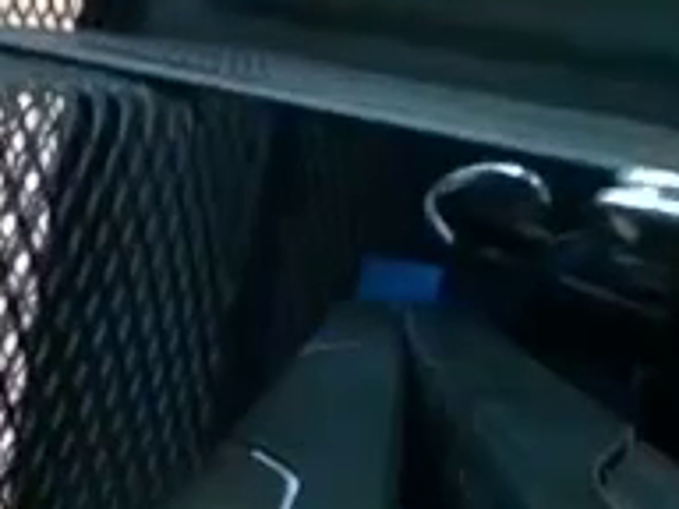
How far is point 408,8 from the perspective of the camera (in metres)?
0.151

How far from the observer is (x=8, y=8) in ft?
0.553

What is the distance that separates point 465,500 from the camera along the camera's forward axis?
0.081m

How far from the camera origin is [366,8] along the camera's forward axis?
0.153 meters

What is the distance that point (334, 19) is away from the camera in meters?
0.155

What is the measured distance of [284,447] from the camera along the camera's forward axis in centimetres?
7.4

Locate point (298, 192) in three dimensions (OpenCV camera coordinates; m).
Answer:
(-0.005, -0.008, 0.135)

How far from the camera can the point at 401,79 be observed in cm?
14.9

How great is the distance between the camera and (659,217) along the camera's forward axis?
0.115 m

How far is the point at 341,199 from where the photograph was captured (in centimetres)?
13.5
